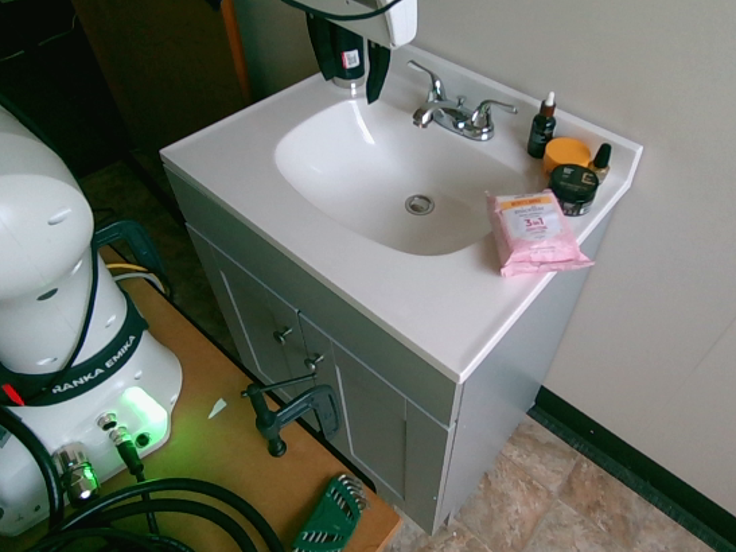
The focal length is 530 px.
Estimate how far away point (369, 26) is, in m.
0.60
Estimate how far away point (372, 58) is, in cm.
63.9
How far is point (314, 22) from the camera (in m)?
0.68
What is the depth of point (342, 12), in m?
0.62
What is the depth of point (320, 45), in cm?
69.1
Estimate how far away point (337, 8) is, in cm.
62.4
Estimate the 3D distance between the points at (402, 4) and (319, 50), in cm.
17.3
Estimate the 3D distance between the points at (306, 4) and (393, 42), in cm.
14.9
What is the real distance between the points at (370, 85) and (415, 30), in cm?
9.8
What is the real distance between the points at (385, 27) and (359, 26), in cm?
4.2
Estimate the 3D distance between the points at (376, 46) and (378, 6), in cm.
5.2
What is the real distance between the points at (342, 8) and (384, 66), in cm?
8.3
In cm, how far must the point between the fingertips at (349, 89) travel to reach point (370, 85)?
6.2
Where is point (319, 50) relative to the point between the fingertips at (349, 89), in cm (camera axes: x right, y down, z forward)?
-3.6, -4.7, -1.9
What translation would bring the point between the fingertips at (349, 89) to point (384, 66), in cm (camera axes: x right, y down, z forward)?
5.2, -1.4, -5.7
